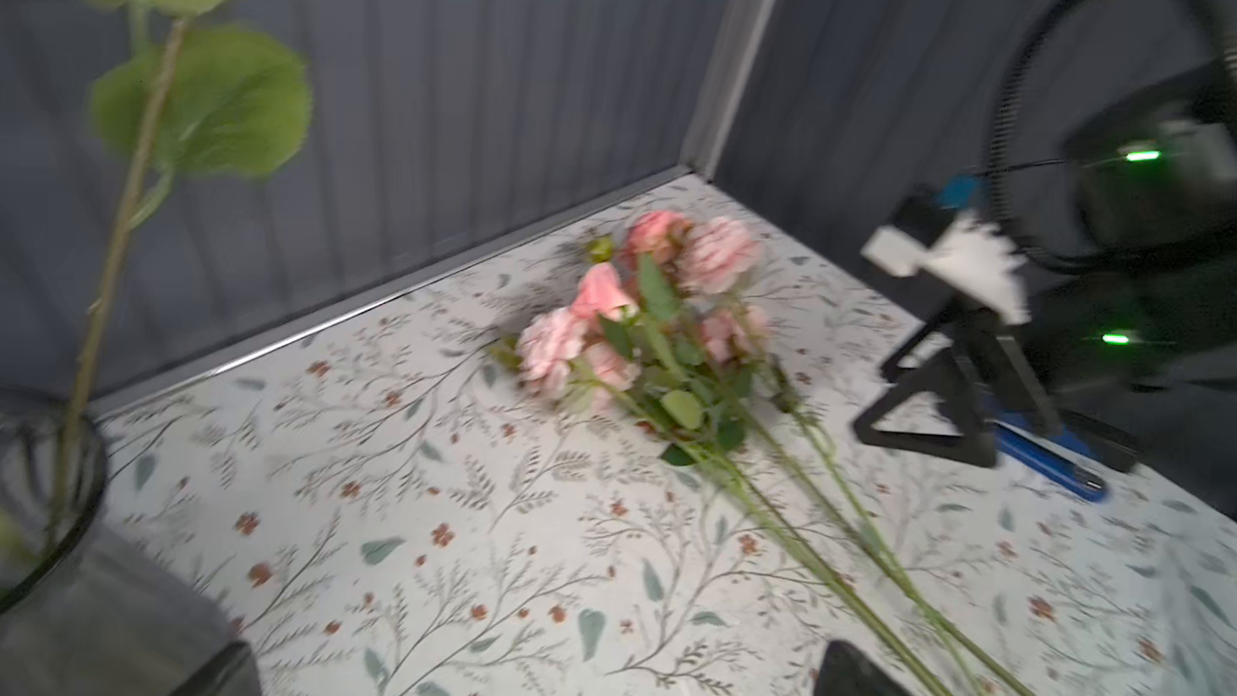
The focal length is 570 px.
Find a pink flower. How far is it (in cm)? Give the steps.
Position in the image: (723, 251)
Edges: (691, 234), (737, 280)
Apparent span = sqrt((737 - 691)^2 + (280 - 234)^2) = 65 px
True span ≈ 5.7 cm
Distance = focal length * true span / apparent span = 570 * 5.7 / 65 = 50.0 cm
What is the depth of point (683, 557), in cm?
44.4
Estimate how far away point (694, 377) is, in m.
0.519
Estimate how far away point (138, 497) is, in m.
0.421
